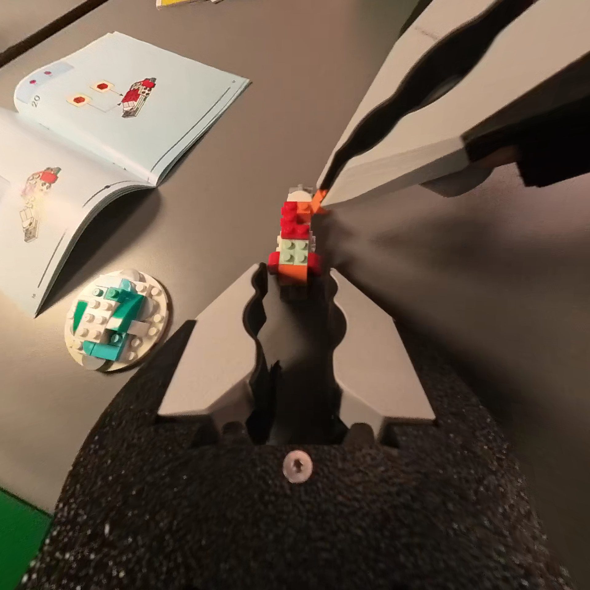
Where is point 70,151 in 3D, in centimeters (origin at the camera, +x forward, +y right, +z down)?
(18.9, -17.2, -10.9)

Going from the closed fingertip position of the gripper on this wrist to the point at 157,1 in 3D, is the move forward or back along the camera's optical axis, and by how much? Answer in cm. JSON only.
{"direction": "forward", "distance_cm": 10.9}

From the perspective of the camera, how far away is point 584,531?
109 millimetres

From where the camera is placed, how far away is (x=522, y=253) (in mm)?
151

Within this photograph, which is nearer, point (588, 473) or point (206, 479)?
point (206, 479)

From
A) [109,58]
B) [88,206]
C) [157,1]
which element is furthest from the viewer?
[157,1]

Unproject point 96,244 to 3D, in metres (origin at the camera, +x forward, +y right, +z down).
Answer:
(0.176, -0.141, -0.036)

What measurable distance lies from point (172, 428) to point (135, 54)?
0.340 metres

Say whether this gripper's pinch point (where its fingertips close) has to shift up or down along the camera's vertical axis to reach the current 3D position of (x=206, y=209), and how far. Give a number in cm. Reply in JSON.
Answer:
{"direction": "up", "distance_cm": 4.7}

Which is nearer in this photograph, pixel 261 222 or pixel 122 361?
pixel 122 361

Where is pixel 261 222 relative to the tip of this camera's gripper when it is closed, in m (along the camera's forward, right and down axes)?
(0.020, -0.024, -0.036)

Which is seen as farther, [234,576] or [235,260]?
[235,260]

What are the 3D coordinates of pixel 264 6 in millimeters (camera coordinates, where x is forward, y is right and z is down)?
(249, -31, -290)

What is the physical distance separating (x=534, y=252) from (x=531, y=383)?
0.078 metres

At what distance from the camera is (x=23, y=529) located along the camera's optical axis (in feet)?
0.393

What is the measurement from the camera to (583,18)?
0.064 meters

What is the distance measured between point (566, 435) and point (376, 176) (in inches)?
6.07

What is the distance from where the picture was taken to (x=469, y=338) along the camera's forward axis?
13.8 cm

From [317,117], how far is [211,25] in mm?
168

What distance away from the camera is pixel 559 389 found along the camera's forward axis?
127mm

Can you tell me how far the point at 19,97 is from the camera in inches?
8.52

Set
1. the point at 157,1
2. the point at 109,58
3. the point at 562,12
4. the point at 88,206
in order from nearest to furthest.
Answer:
the point at 562,12, the point at 88,206, the point at 109,58, the point at 157,1

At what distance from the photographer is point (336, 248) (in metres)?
0.162

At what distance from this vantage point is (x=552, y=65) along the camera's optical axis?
6.7 centimetres

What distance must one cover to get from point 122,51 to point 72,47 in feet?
0.200

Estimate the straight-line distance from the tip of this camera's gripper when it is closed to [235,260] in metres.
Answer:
0.042

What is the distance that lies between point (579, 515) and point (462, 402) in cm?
11.7
